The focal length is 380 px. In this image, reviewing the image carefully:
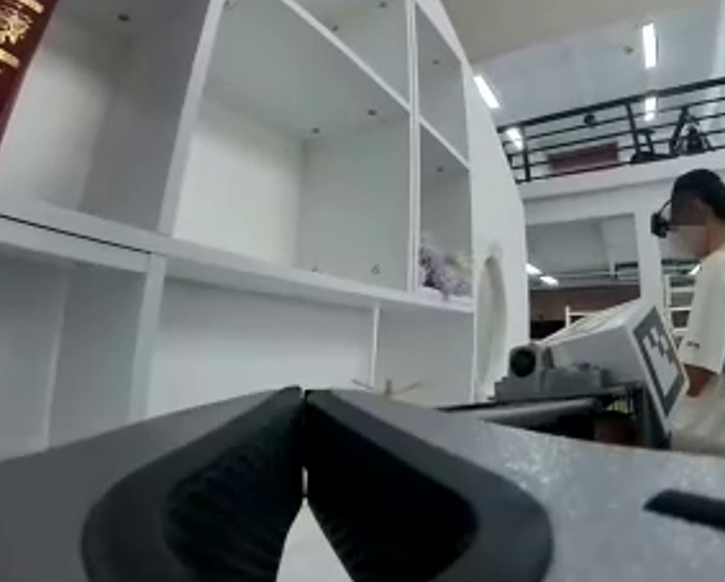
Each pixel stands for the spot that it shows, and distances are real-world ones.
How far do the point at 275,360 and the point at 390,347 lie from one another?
1.035 ft

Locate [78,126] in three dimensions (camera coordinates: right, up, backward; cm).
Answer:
(-34.5, 19.0, -36.2)

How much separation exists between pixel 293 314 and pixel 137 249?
0.469 meters

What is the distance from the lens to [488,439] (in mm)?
86

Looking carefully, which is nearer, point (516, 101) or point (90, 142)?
point (90, 142)

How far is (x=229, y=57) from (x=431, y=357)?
70.7 centimetres

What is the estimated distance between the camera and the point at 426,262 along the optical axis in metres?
0.669

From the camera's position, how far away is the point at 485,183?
1.713 m

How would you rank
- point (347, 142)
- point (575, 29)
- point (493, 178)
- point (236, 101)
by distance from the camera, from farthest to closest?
point (575, 29)
point (493, 178)
point (347, 142)
point (236, 101)

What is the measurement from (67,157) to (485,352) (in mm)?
1641

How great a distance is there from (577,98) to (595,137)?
1.581 m

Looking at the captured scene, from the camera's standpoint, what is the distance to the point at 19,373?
34.0 cm

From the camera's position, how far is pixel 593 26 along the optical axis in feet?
12.377

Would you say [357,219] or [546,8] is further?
[546,8]

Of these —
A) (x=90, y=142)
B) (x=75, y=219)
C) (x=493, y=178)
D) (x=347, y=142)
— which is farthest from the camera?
(x=493, y=178)

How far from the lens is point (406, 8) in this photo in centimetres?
62.5

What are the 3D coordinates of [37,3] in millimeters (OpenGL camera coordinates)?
(-219, 189, -158)

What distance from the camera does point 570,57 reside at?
455.6 cm

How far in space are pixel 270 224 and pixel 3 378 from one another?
0.464 metres

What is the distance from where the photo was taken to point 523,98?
518.1 cm

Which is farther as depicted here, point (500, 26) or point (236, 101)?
point (500, 26)

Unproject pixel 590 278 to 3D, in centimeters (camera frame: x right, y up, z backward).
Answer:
(381.0, 9.9, -624.1)

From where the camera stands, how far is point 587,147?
13.059ft
